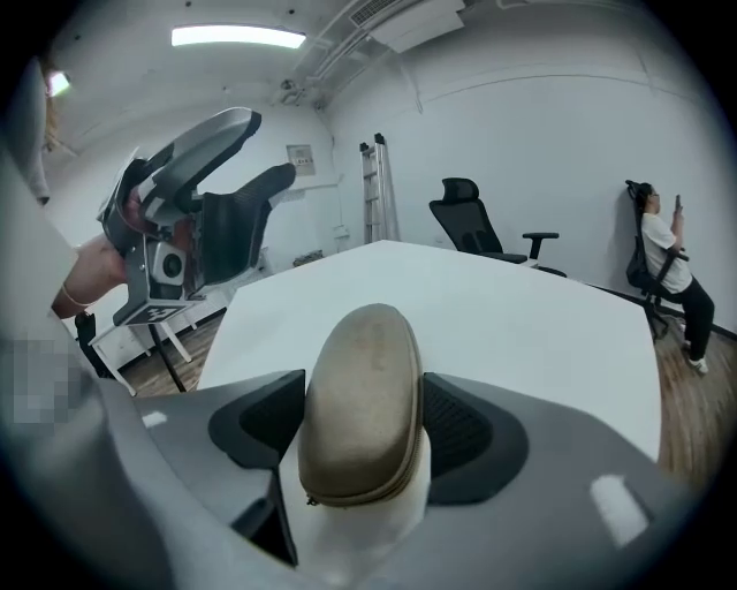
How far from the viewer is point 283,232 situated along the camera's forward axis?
246.2cm

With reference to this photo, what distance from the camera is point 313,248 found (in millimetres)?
2861

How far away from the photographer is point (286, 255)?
2.58 meters

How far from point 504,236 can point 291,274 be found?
199.4cm

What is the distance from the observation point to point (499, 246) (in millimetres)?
996

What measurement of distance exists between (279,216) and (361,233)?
136.2 centimetres

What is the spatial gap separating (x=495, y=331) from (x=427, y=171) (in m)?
2.20

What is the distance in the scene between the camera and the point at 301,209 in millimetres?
2529

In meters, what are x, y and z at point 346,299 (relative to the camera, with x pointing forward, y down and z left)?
(0.323, 0.017, 0.037)

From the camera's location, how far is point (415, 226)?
7.213ft

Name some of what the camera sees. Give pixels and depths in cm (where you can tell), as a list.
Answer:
- black office chair (478, 225): 101.1 cm
- ladder (374, 190): 224.6 cm
- case (363, 382)
- seated person (658, 233)

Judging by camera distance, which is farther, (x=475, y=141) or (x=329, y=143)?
(x=329, y=143)

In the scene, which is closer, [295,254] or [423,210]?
[423,210]

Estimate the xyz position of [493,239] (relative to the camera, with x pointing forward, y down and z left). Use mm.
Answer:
(1002, -344, -865)

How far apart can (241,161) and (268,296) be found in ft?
8.64

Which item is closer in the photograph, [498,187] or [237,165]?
[498,187]

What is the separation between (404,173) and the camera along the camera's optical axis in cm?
195.0

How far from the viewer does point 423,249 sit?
484mm
